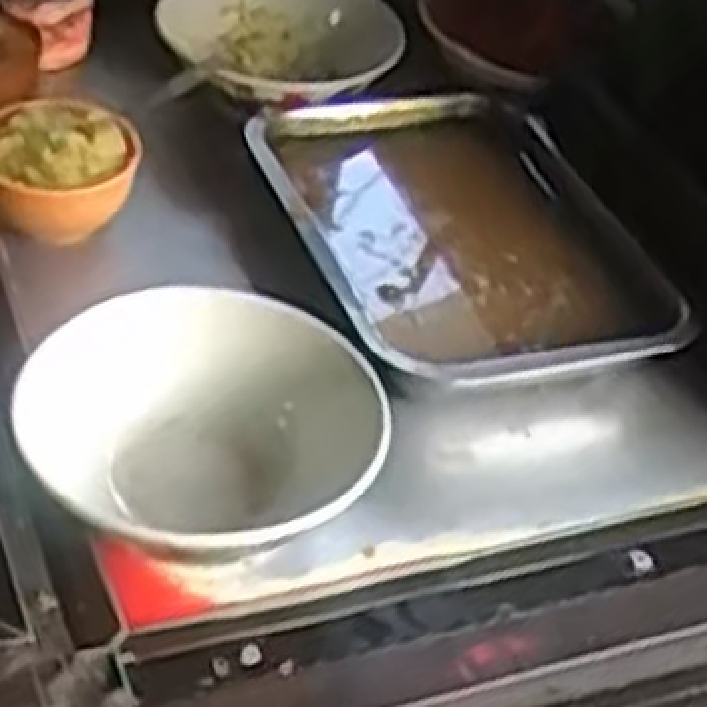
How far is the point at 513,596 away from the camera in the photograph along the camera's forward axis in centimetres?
66.5

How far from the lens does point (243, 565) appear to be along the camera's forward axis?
0.64 metres

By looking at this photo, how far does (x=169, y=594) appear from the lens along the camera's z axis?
0.63 meters

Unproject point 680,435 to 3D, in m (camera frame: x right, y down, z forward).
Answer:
(0.163, 0.041, 0.751)

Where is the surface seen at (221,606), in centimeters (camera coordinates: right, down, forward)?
(-5.6, 10.7, 63.6)

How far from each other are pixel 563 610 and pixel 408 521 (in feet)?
0.26

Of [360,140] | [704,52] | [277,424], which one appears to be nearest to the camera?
[277,424]

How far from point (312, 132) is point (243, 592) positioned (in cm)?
31.7

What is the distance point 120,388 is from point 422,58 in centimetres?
33.6

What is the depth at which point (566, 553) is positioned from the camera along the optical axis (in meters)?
0.68

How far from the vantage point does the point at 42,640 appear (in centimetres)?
59.9

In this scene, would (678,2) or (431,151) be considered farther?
(431,151)

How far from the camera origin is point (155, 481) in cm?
65.0

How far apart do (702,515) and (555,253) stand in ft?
0.57

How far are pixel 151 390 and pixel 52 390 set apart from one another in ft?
0.15

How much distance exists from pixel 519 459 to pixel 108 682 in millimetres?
240

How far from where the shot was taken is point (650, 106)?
31.59 inches

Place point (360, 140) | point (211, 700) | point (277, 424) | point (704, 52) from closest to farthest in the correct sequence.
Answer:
point (211, 700) < point (277, 424) < point (704, 52) < point (360, 140)

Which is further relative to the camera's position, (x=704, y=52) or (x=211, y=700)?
(x=704, y=52)

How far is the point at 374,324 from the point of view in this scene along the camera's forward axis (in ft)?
2.32

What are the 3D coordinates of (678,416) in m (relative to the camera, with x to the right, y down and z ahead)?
(0.163, 0.031, 0.758)

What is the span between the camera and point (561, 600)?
2.182 ft
